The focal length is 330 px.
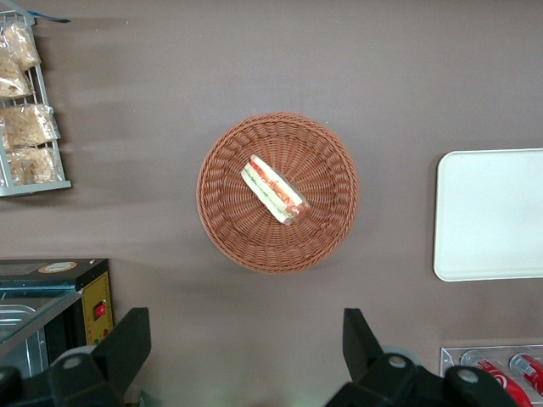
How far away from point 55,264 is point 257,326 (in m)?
0.394

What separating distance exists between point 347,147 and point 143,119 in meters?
0.376

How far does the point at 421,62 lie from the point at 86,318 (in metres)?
0.740

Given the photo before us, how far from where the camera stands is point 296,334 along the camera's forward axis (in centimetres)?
66.6

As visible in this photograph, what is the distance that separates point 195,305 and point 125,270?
15.3 centimetres

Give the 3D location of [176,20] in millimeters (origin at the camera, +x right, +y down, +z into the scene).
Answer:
(-169, -326, 569)

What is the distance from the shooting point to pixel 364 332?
121 millimetres

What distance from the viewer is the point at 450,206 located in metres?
0.629

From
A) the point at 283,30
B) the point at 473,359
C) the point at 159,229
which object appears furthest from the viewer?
the point at 473,359

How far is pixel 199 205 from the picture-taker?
0.556 m

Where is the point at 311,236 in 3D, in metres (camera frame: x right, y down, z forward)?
(0.070, 0.052, 0.612)

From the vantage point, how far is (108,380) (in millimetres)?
105

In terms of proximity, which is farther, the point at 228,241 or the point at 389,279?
the point at 389,279

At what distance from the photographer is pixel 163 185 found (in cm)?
61.6

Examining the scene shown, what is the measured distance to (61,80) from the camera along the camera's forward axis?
57.7 cm

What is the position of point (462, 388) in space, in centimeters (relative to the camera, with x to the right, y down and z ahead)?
(5.1, 4.9, 8.8)

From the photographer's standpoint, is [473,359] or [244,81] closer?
[244,81]

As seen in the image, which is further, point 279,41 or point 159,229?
point 159,229

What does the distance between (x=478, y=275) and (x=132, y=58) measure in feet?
2.528

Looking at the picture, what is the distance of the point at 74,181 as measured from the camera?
1.999 ft

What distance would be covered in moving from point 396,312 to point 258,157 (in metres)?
0.419

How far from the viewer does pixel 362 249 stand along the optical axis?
64.5 cm

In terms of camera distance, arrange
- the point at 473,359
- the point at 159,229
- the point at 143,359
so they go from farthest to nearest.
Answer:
1. the point at 473,359
2. the point at 159,229
3. the point at 143,359
